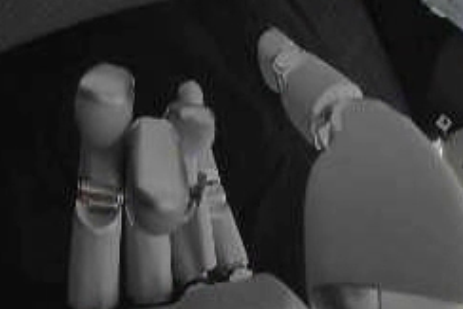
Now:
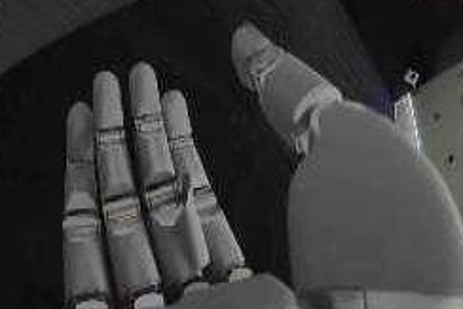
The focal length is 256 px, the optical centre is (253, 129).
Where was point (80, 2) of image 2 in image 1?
out of view
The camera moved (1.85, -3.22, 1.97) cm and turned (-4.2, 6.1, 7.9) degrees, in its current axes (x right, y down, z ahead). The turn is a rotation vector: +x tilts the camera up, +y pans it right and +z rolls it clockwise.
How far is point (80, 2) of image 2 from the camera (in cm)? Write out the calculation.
Match in image 1: out of view, so can't triangulate
Depth ≈ 23.3 cm
